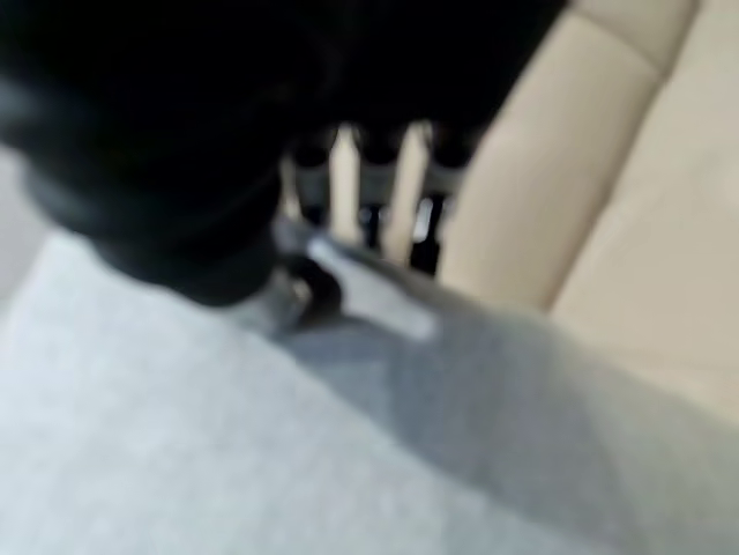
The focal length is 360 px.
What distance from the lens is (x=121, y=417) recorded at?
96 mm

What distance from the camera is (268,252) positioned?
7.0cm

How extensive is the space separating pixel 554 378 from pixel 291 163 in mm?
101

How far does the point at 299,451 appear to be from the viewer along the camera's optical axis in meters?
0.10

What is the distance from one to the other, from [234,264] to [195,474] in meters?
0.06

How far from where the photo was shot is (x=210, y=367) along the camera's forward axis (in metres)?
0.10

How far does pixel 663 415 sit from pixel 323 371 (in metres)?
0.10

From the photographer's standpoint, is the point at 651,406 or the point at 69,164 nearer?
the point at 69,164

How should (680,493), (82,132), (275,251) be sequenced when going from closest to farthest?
(82,132), (275,251), (680,493)

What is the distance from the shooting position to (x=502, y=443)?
0.326 ft

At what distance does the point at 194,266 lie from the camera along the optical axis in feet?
0.20

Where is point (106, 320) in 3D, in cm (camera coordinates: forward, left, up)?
(10.6, 7.1, -0.7)

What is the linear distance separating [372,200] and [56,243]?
0.327ft

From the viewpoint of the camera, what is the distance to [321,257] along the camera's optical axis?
11.6cm

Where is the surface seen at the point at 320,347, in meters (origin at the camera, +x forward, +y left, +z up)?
(0.106, 0.009, -0.015)

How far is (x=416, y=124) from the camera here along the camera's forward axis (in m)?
0.07

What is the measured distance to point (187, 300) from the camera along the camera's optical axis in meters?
0.07

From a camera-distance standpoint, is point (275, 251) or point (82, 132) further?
point (275, 251)

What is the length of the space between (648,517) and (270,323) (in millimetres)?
109

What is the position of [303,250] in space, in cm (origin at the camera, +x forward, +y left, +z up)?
(11.7, 1.6, 1.4)

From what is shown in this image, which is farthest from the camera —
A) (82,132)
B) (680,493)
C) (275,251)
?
(680,493)

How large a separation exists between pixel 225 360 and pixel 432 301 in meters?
0.06

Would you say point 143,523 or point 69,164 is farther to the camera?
point 143,523
